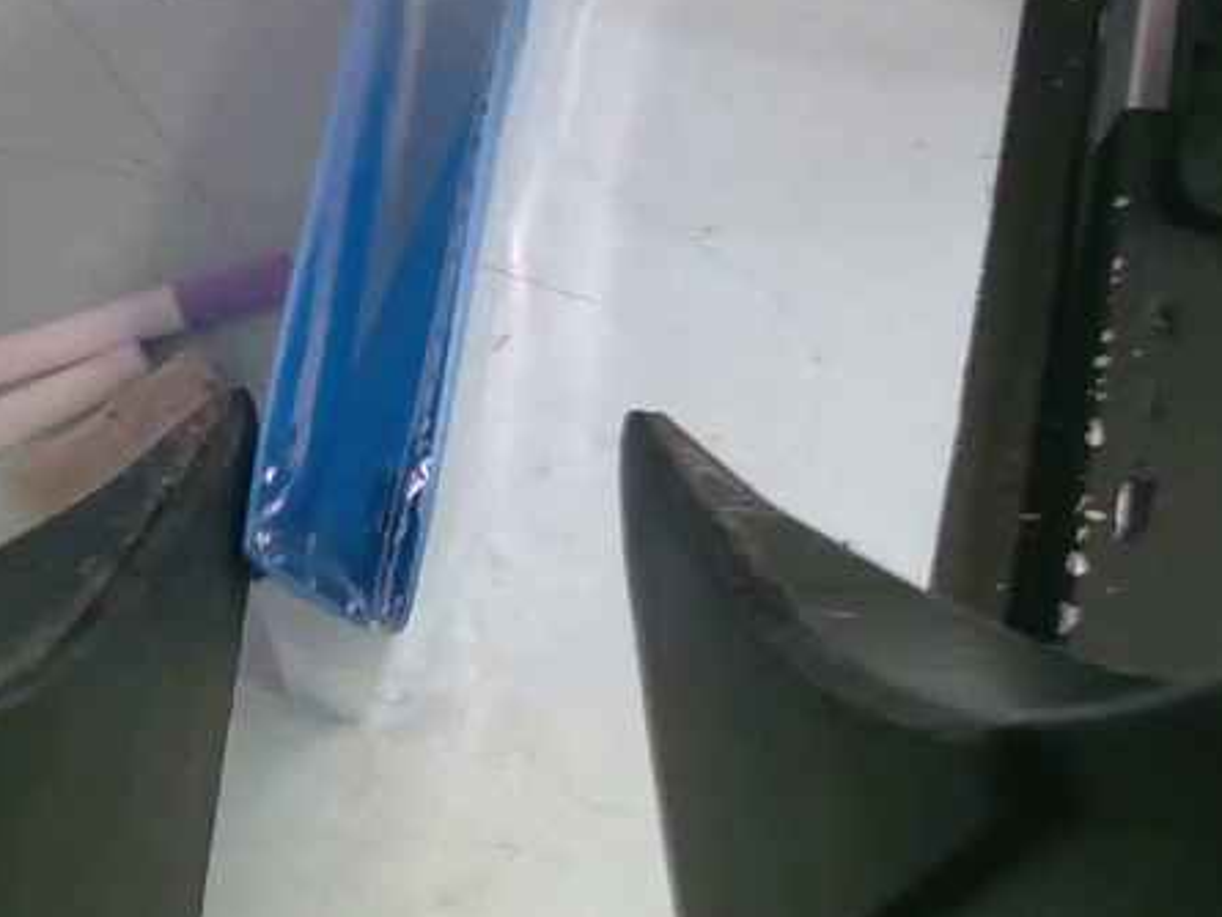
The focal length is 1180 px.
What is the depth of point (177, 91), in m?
0.346
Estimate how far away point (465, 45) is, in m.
0.347
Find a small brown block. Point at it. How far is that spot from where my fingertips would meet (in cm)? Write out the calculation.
Where the fingertips would meet: at (441, 436), depth ≈ 14.9 cm
Small brown block: at (86, 448), depth ≈ 28.8 cm
Ahead = object depth - fingertip depth = 28.8 - 14.9 = 13.9 cm
Right of the fingertips ≈ -8.8 cm
Down from the fingertips ≈ 2.0 cm
Straight-line distance = √(ahead² + right² + down²) = √(13.9² + (-8.8)² + 2.0²) = 16.6 cm
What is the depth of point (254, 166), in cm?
33.4
